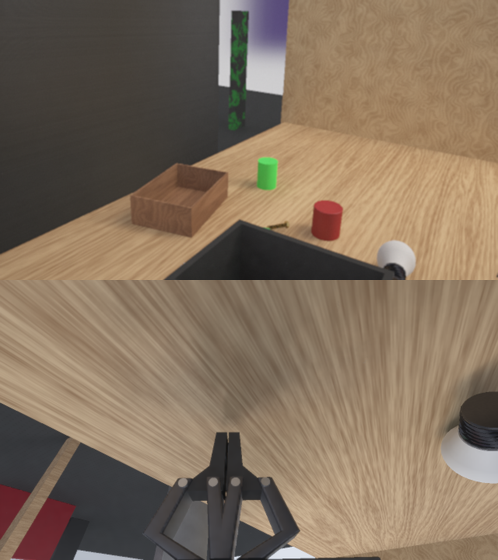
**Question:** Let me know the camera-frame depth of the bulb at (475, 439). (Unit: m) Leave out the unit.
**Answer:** 0.125

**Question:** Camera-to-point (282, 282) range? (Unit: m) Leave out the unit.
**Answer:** 0.082

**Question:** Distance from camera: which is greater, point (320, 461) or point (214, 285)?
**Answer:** point (320, 461)

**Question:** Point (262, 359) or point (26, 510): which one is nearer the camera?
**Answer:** point (262, 359)

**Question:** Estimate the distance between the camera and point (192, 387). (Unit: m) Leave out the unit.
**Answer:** 0.118

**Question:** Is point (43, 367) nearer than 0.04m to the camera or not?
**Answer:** nope

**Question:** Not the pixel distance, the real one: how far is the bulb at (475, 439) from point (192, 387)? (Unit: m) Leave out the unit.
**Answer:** 0.171

